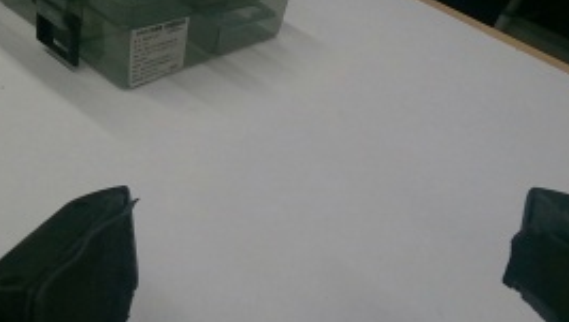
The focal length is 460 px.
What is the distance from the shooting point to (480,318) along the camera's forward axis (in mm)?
171

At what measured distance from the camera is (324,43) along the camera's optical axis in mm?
322

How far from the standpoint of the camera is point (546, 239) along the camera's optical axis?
0.086 metres

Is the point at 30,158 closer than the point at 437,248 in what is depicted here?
Yes

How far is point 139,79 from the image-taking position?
0.732ft

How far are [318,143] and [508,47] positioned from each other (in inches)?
10.99

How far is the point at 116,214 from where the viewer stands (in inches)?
3.13

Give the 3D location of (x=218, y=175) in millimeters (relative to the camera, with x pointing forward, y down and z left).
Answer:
(193, 6, 27)

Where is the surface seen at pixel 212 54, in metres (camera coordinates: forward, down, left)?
(0.261, -0.059, 0.040)

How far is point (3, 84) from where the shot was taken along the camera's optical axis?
0.664 ft

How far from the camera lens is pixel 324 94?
10.52 inches

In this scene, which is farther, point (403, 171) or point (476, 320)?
point (403, 171)

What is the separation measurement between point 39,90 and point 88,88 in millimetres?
20

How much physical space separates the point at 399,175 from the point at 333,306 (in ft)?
0.291

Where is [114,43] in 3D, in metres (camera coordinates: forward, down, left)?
(0.208, -0.052, 0.076)

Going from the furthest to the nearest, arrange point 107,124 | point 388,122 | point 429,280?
point 388,122 > point 107,124 > point 429,280

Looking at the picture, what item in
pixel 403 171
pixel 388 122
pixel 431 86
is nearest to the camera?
pixel 403 171

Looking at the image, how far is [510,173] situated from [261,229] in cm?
15.5

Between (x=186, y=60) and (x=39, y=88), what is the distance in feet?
0.236

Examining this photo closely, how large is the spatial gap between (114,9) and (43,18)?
0.047 meters

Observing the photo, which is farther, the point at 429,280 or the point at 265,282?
the point at 429,280

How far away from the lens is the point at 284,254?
0.558ft

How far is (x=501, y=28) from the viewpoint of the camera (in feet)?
5.210
